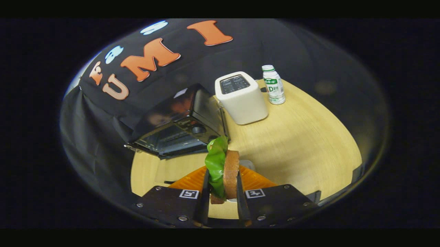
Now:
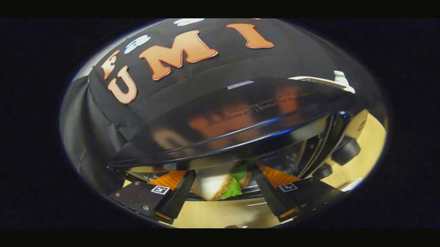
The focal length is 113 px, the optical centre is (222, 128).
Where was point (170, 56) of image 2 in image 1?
[145, 63]
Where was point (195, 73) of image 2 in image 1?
[168, 72]
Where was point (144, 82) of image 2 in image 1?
[131, 83]
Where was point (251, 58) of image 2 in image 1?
[208, 55]
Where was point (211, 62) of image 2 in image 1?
[178, 63]
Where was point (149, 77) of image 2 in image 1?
[134, 79]
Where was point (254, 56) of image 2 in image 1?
[213, 52]
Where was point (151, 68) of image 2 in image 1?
[133, 73]
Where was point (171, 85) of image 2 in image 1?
[153, 82]
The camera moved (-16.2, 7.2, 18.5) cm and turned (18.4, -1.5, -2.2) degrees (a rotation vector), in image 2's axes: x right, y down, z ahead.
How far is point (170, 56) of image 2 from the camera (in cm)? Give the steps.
In image 1: (145, 63)
Lens distortion: too large to triangulate
Depth ≈ 32.8 cm
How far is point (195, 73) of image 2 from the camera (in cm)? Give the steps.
In image 1: (168, 72)
Lens distortion: too large to triangulate
Depth ≈ 39.2 cm
